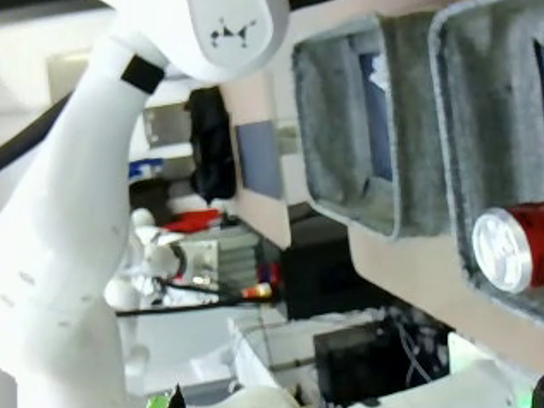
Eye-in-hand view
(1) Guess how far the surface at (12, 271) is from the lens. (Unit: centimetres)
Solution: 42.0cm
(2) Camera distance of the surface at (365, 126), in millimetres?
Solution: 818mm
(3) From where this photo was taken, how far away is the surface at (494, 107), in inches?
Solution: 19.0in
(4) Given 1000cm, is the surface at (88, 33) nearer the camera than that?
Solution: yes
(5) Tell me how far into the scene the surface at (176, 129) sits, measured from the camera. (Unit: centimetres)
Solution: 548.8cm
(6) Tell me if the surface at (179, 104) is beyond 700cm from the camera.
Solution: no
